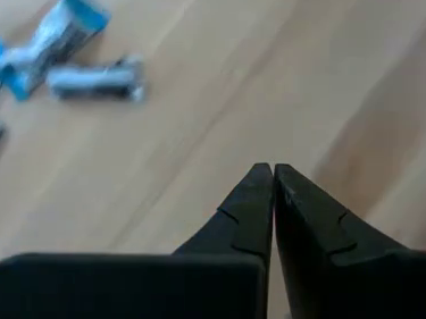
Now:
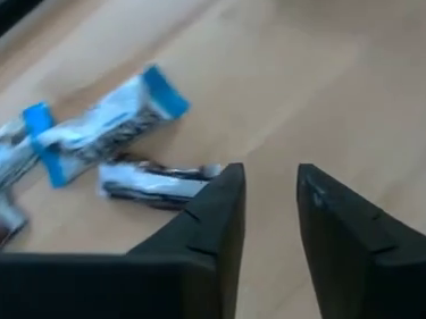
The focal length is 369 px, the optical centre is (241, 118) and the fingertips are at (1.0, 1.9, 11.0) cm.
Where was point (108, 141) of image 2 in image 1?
[47, 57]
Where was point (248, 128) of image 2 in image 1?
[156, 24]
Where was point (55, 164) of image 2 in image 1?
[13, 81]
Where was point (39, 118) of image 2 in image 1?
out of view
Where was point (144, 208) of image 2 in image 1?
[89, 102]
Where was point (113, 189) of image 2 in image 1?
[60, 90]
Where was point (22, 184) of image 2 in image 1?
out of view
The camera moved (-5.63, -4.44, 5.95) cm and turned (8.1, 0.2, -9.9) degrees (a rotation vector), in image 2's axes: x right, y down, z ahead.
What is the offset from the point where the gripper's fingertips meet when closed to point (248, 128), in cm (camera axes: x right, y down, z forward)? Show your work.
In image 1: (156, 24)
Lens distortion: small
Without the rotation = (156, 24) rotated by (-8.1, -0.2, 9.9) degrees = (170, 65)
Shift in x = 170 - 248 = -78 px
Pixels from centre = 170 - 241 = -71 px
Depth = (focal length * move right - pixels from centre * move ahead) / shift = (369 * (-5.63) - (-71) * 5.95) / (-78) = (-2077.47 - (-422.45)) / (-78) = -1655.02 / (-78) = 21.2 cm
Right of the camera = (x - centre x) * depth / focal length = (248 - 241) * 21.2 / 369 = 0.4 cm
Down from the camera = (y - centre y) * depth / focal length = (128 - 118) * 21.2 / 369 = 0.6 cm
Offset = (right, down, depth) - fingertips = (0.4, 0.6, 21.2) - (1.0, 1.9, 11.0) = (-0.6, -1.3, 10.2) cm
If I closed now, would that point be between the fingertips? no
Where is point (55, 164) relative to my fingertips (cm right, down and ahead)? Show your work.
In image 1: (13, 81)
Lens distortion: small
Without the rotation = (13, 81) rotated by (-8.1, -0.2, 9.9) degrees = (19, 95)
Shift in y = 95 - 164 = -69 px
Pixels from centre = 95 - 118 = -23 px
Depth = (focal length * move down - pixels from centre * move ahead) / shift = (369 * (-4.44) - (-23) * 5.95) / (-69) = (-1638.36 - (-136.85)) / (-69) = -1501.51 / (-69) = 21.8 cm
Right of the camera = (x - centre x) * depth / focal length = (55 - 241) * 21.8 / 369 = -11.0 cm
Down from the camera = (y - centre y) * depth / focal length = (164 - 118) * 21.8 / 369 = 2.7 cm
Offset = (right, down, depth) - fingertips = (-11.0, 2.7, 21.8) - (1.0, 1.9, 11.0) = (-12.0, 0.8, 10.8) cm
If I closed now, would that point be between the fingertips? no
